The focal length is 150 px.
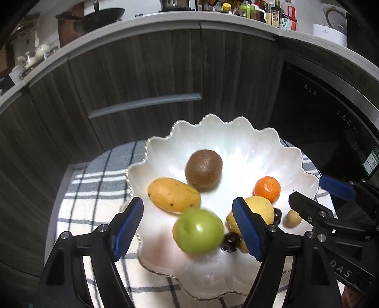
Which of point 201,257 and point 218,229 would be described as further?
point 201,257

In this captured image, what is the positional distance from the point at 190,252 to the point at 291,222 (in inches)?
5.87

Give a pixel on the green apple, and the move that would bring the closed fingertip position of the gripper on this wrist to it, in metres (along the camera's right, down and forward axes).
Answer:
(198,231), offset (0.012, 0.036, 0.005)

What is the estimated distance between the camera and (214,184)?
0.24 metres

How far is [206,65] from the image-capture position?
0.52 meters

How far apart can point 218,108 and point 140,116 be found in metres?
0.39

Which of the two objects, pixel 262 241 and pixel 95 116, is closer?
pixel 262 241

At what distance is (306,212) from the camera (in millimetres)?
89

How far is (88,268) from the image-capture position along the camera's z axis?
144 millimetres

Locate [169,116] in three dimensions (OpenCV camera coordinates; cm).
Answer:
(-9.1, -22.2, 69.2)

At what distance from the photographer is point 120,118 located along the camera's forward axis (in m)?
0.66

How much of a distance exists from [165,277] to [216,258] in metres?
0.08

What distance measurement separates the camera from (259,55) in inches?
18.71

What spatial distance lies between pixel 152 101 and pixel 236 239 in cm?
63.9

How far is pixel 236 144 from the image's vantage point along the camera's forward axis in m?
0.27

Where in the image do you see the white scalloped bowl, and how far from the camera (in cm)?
[236, 137], 26.5 cm

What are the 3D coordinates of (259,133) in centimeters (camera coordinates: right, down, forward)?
(13.6, -5.4, 24.8)

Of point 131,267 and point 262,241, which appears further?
point 131,267

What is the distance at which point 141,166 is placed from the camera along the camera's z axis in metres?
0.21
